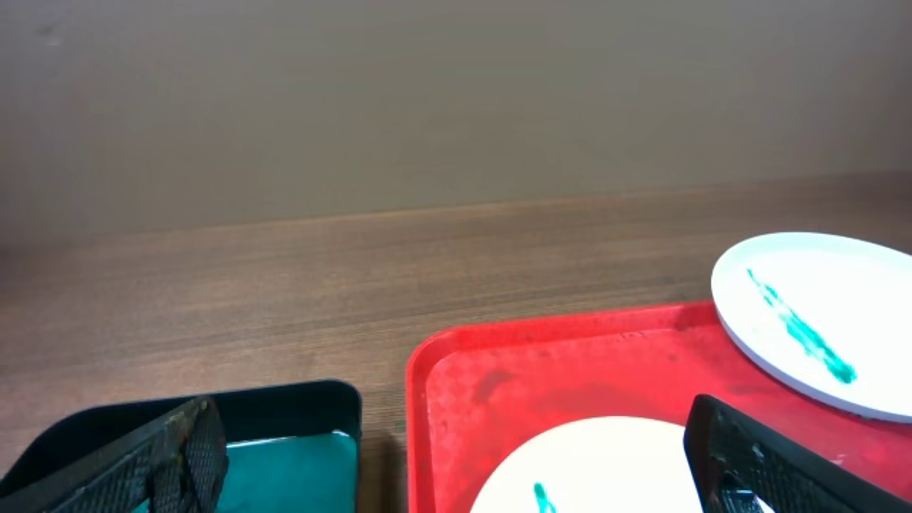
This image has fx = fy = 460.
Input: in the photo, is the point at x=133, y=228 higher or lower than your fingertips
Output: higher
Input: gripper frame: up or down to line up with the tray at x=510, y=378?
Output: down
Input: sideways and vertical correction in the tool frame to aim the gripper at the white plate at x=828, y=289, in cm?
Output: 30.5 to the right; 11.7 down
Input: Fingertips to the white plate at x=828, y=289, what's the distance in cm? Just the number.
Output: 41.5
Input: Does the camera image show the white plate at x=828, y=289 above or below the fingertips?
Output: above
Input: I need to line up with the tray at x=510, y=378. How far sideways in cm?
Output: 3.9 to the right
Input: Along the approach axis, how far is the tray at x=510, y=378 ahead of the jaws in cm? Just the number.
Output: 19.3
